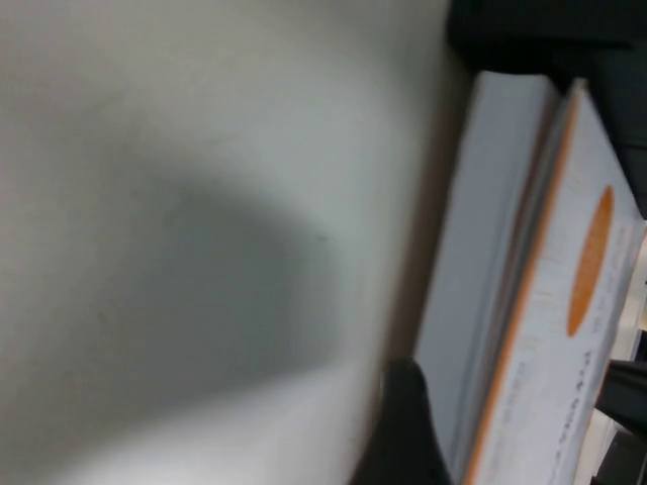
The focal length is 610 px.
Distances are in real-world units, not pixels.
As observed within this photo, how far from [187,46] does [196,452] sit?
0.081 meters

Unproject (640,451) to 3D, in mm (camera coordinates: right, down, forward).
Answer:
(186, 116, 356)

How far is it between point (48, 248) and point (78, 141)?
0.017 m

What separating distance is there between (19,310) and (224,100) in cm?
5.2

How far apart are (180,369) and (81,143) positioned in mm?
48

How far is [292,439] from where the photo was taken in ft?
0.522

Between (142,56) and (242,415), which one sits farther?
(242,415)

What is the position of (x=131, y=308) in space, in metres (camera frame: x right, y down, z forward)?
(-0.033, 0.010, 0.108)

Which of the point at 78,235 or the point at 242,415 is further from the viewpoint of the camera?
the point at 242,415

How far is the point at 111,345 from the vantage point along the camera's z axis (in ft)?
0.346

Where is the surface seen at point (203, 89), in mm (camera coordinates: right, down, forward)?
(-21, -29, 111)

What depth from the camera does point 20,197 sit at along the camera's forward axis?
0.294ft

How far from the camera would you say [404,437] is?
8.4 cm

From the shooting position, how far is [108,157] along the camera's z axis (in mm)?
100

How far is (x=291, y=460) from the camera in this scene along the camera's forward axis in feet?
0.527

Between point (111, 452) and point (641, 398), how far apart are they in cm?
33.1

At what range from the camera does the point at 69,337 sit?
98 millimetres

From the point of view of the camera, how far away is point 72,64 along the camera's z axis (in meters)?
0.092

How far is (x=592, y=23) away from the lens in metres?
0.146
